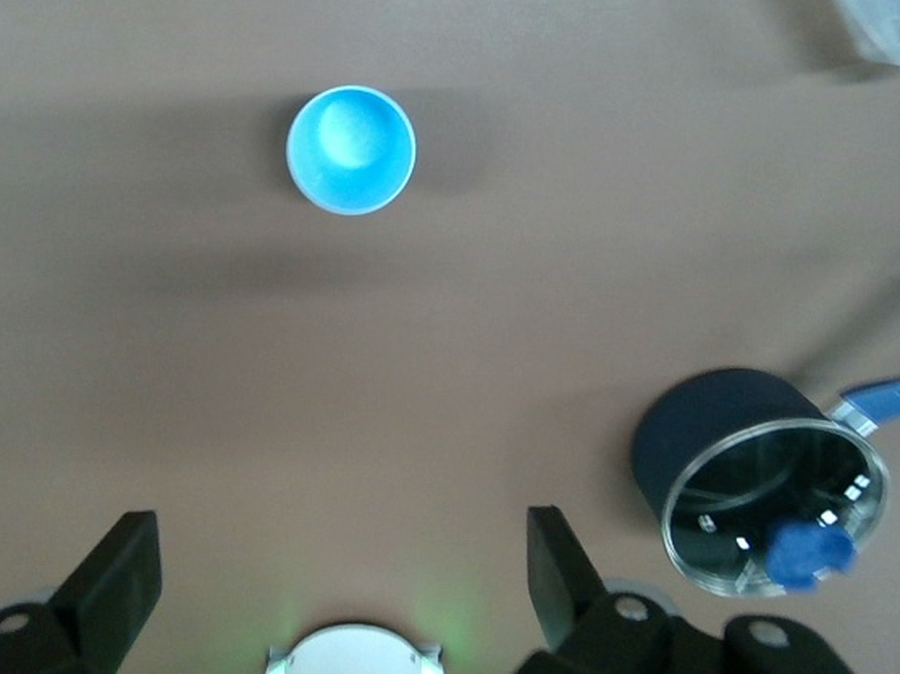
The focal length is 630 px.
in my own camera frame should I move up or down so I'm pointing straight at the bright cup at pixel <353, 136>

up

please estimate depth for the bright cup at pixel <353, 136>

435 mm

